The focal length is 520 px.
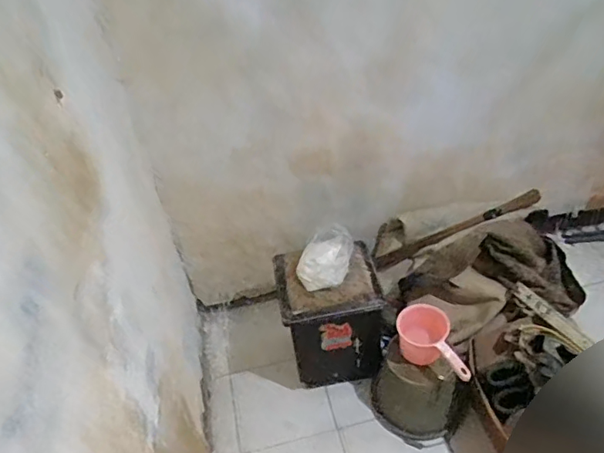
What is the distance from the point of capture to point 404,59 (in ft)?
4.426

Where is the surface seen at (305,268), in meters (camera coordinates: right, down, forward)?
(0.009, 0.115, 1.398)

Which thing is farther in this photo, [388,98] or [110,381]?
[388,98]

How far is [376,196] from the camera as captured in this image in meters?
1.679

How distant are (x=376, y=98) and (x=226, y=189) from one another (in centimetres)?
52.6

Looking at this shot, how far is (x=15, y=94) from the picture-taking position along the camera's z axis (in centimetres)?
70.7

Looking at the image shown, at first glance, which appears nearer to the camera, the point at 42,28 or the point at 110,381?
the point at 110,381

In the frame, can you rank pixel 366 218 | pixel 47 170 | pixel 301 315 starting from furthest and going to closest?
pixel 366 218
pixel 301 315
pixel 47 170

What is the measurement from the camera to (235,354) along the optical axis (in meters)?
1.692

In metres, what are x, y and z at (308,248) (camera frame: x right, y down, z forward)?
(0.018, 0.062, 1.425)

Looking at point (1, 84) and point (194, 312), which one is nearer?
point (1, 84)

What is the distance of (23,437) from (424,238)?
134.7 cm

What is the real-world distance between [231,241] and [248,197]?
0.571 ft

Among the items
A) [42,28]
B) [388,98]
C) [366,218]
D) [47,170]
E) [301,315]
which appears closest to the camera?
[47,170]

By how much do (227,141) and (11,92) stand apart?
0.841m

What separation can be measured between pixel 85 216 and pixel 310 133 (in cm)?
79.4

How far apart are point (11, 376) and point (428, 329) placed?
102.6 centimetres

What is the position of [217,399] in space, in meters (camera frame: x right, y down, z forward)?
(-0.257, 0.526, 1.564)

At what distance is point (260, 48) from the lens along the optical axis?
1374 mm

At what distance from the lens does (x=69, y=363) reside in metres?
0.674

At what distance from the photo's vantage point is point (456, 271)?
149.0 cm

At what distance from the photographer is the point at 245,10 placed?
1.311 m

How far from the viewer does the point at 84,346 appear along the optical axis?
2.444 feet
